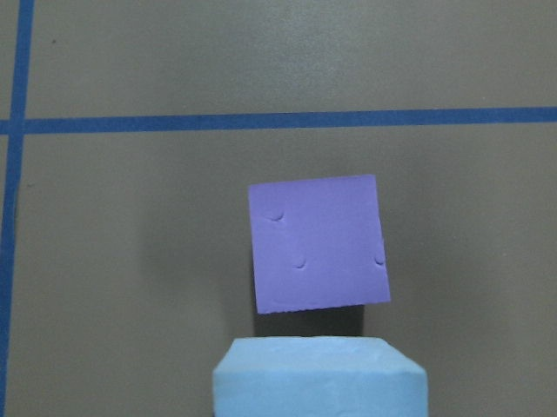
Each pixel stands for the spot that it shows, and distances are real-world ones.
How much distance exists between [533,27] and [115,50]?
0.28 meters

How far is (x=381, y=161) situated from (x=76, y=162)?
194 millimetres

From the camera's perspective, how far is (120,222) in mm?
250

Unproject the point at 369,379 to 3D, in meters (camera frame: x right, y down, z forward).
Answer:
(0.029, 0.055, 0.127)

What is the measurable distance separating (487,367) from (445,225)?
87 mm

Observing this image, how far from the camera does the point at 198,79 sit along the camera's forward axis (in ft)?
0.86

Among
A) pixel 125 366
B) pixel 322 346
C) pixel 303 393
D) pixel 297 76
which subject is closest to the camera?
pixel 303 393

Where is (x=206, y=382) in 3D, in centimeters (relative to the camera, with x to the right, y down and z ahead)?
(-4.3, 10.4, 23.8)

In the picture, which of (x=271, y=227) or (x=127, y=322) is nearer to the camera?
(x=271, y=227)

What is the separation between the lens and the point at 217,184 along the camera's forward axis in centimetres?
25.2

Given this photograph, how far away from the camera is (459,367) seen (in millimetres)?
237

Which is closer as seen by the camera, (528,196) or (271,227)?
(271,227)

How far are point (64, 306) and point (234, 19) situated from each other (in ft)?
0.69

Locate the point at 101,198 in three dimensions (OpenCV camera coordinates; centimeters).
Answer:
(-11.1, -0.5, 25.2)

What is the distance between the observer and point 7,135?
0.847 feet

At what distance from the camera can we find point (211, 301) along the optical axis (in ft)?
0.80

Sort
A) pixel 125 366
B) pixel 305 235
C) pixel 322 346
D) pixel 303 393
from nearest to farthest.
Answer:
1. pixel 303 393
2. pixel 322 346
3. pixel 305 235
4. pixel 125 366

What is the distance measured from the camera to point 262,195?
0.19 m

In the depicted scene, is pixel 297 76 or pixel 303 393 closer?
pixel 303 393

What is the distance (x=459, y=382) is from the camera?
0.24 metres

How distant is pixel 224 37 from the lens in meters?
0.26

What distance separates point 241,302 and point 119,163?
0.12 meters

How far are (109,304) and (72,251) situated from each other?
40mm
